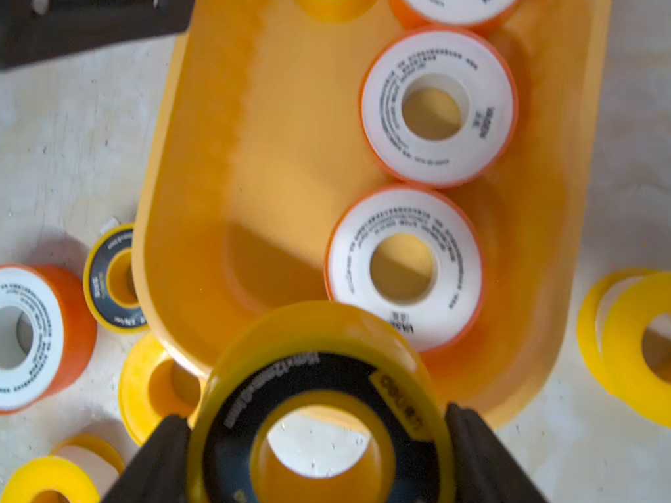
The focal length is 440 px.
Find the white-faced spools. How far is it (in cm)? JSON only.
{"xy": [386, 127], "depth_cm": 21.5}
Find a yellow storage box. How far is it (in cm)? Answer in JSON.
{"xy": [246, 79], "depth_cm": 24.4}
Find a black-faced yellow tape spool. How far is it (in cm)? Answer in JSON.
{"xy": [307, 345], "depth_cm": 7.7}
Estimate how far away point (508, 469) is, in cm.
6.9
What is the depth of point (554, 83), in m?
0.19
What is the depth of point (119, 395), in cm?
21.8
